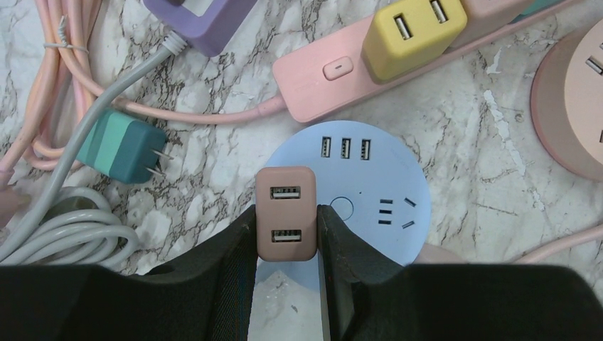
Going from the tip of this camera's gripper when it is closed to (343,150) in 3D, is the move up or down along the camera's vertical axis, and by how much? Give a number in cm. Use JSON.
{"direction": "up", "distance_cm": 3.3}

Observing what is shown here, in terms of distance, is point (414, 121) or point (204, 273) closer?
point (204, 273)

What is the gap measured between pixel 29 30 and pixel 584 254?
1.405 feet

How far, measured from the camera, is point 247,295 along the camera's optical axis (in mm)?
110

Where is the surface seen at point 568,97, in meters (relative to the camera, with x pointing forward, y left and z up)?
(0.180, -0.156, 0.045)

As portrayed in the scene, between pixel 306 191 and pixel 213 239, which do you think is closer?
pixel 213 239

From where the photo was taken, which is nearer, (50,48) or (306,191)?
(306,191)

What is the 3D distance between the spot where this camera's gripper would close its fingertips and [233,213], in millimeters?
84

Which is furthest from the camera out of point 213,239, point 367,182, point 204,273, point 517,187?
point 517,187

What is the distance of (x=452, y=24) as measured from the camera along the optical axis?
0.460ft

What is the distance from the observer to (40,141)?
0.20 meters

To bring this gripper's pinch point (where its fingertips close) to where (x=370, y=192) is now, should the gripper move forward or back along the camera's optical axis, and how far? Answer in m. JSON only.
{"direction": "forward", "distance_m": 0.038}

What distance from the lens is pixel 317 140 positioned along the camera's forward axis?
0.618 feet

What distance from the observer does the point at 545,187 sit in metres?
0.21

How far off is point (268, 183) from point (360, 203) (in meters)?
0.08

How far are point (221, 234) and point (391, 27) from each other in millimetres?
118

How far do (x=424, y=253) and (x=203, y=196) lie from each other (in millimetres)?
158

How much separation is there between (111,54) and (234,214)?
0.488 ft

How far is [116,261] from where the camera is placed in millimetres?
209

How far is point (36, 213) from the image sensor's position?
0.18 m

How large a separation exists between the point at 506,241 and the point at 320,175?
14.0cm

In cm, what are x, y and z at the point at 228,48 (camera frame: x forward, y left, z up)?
(22.0, 5.4, 9.0)

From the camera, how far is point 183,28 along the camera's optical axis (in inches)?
7.49

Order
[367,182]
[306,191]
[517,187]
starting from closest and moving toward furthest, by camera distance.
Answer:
[306,191] → [367,182] → [517,187]

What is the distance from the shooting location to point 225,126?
220 millimetres

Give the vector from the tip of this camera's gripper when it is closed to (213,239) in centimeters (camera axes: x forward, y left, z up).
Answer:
(-5.0, 2.2, -0.3)

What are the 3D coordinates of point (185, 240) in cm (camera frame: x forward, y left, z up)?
(22.3, 8.6, -4.8)
